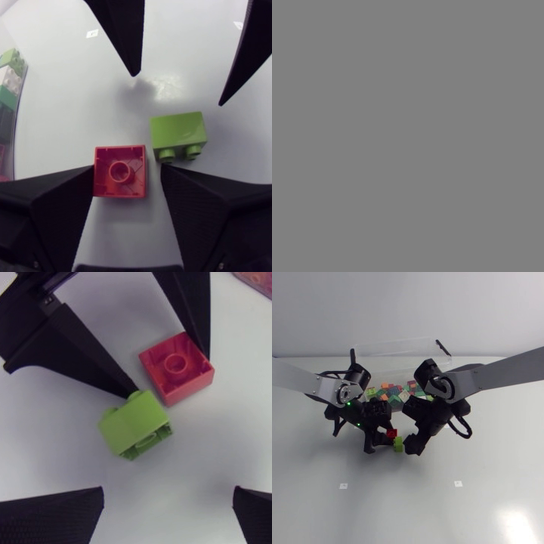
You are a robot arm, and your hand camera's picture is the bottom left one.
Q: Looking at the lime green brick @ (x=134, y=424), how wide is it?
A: ~32 mm
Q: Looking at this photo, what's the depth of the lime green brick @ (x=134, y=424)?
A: ~107 mm
